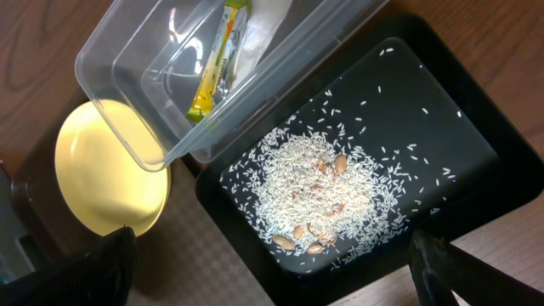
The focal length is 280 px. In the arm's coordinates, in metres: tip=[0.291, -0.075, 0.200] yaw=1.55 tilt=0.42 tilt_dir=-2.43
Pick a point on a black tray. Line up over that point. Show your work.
Black tray: pixel (499, 167)
Spot straight below the gripper: (326, 163)
Error right in the image ≈ 0.155 m
Error up in the image ≈ 0.004 m
Image right, in the arm's axes = (cos(yaw), sin(yaw)) = (cos(1.55), sin(1.55)) = (0.021, 1.000)
Image up, in the arm's axes = (-sin(yaw), cos(yaw)) = (-1.000, 0.021)
Move = error right × image right + error up × image up = 0.155 × (0.021, 1.000) + 0.004 × (-1.000, 0.021) = (-0.001, 0.155) m
Target = tip + move = (0.291, -0.075) + (-0.001, 0.155) = (0.290, 0.080) m
Length of the move = √((-0.001)² + 0.155²) = 0.155 m
Lined up already (within 0.02 m)? 0.155 ≥ 0.02, so no
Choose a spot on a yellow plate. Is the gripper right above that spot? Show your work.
Yellow plate: pixel (114, 194)
Spot straight below the gripper: (326, 163)
Error right in the image ≈ -0.287 m
Error up in the image ≈ -0.060 m
Image right, in the arm's axes = (cos(yaw), sin(yaw)) = (cos(1.55), sin(1.55)) = (0.021, 1.000)
Image up, in the arm's axes = (-sin(yaw), cos(yaw)) = (-1.000, 0.021)
Move = error right × image right + error up × image up = -0.287 × (0.021, 1.000) + (-0.060) × (-1.000, 0.021) = (0.054, -0.288) m
Target = tip + move = (0.291, -0.075) + (0.054, -0.288) = (0.345, -0.363) m
Length of the move = √(0.054² + (-0.288)²) = 0.293 m
Lined up (within 0.02 m)? 0.293 ≥ 0.02, so no
